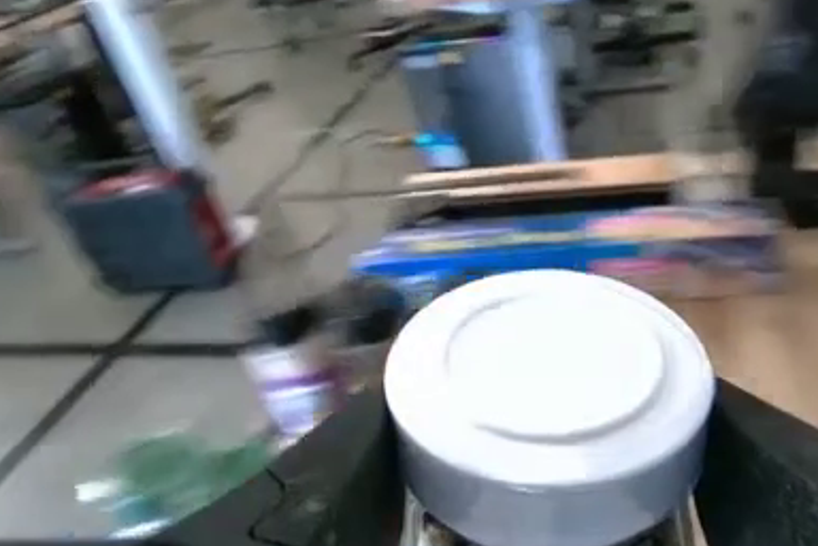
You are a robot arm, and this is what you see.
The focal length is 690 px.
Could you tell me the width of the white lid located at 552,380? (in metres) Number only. 0.044
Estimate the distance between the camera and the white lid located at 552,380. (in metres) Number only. 0.093
